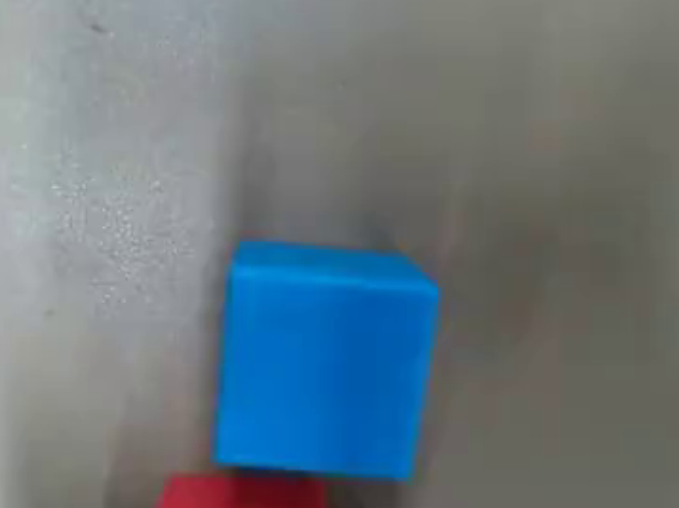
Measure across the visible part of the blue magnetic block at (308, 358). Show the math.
Physical span ≈ 3.5 cm
Edges: (222, 350), (427, 371)
Span in the image = √((427 − 222)² + (371 − 350)²) = 206 px
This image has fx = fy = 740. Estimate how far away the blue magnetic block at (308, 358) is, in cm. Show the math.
Depth = focal length × physical span / span in the image = 740 × 3.5 / 206 = 12.6 cm
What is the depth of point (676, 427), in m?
0.17
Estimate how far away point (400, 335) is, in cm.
12.4
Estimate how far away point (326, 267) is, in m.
0.13
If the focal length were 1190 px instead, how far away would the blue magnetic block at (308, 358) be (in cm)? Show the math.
Depth = focal length × physical span / span in the image = 1190 × 3.5 / 206 = 20.2 cm
